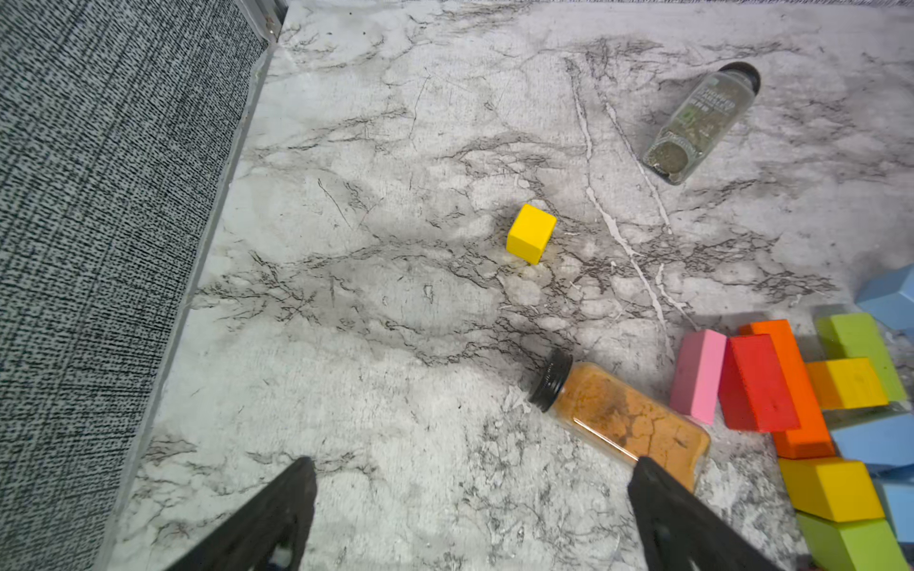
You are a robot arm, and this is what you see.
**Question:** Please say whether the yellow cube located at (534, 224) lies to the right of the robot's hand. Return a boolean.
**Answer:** true

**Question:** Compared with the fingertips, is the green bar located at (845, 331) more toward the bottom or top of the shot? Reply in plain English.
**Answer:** The green bar located at (845, 331) is nearer the top of the shot than the fingertips.

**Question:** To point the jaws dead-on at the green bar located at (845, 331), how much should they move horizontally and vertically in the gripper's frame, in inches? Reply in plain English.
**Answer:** The alignment correction needed for the green bar located at (845, 331) in gripper coordinates is 10.8 inches to the right and 1.6 inches down.

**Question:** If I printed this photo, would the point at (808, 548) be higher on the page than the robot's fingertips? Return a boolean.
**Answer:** False.

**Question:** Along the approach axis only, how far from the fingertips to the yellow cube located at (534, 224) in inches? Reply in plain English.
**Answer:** Along the tool axis, the yellow cube located at (534, 224) sits beyond the tool tip by 7.2 inches.

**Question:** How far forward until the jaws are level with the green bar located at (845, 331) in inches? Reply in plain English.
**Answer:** In the gripper's forward direction, the gap from the tips to the green bar located at (845, 331) measures 5.2 inches.

